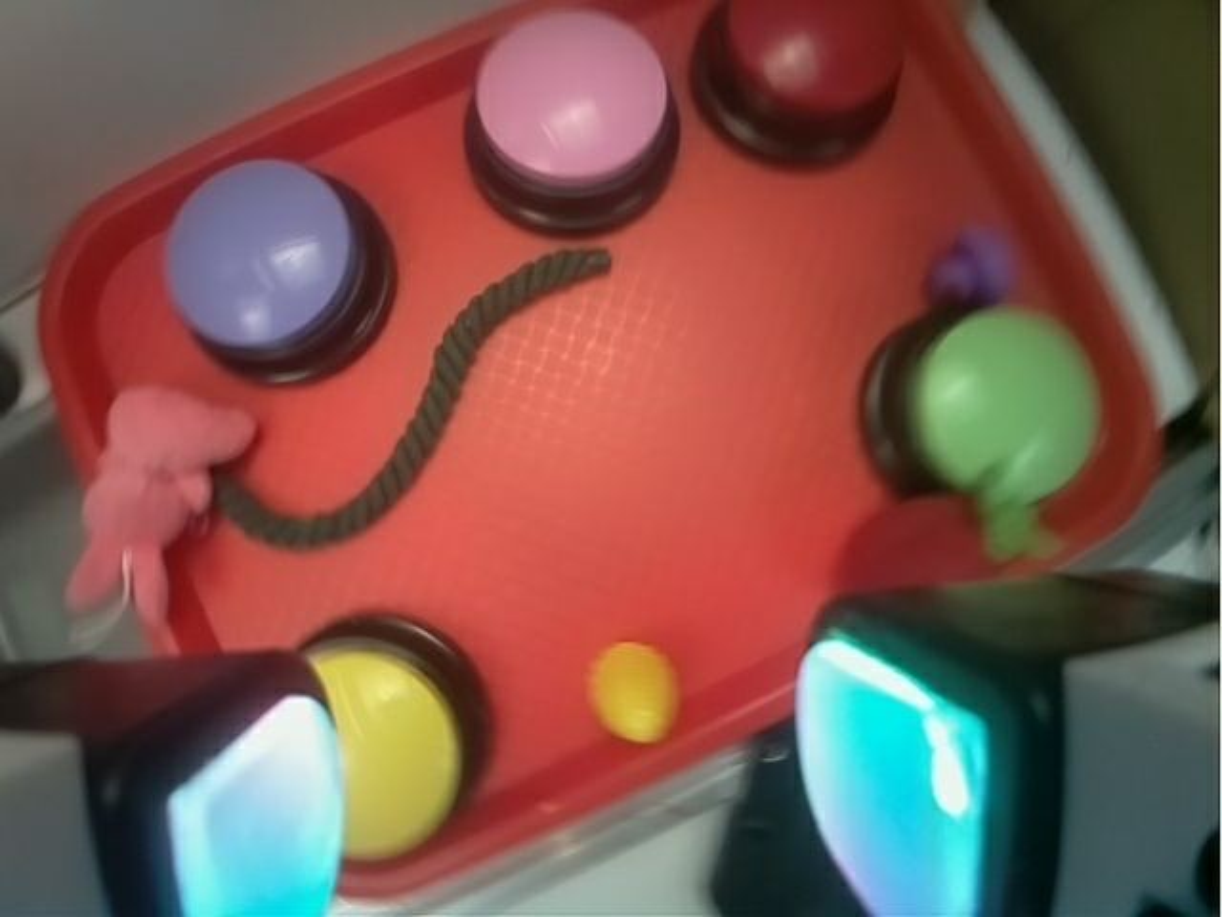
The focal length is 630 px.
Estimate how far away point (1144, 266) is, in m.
0.28
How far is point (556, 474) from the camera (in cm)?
25.4
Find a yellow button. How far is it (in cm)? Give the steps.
Location: (401, 740)
Edges: (378, 652), (412, 846)
Size in pixels = √((412 - 378)² + (846 - 652)²) = 197 px
Real size ≈ 7.1 cm
Depth = focal length × real size / size in pixels = 630 × 7.1 / 197 = 22.7 cm
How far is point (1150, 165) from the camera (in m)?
0.26
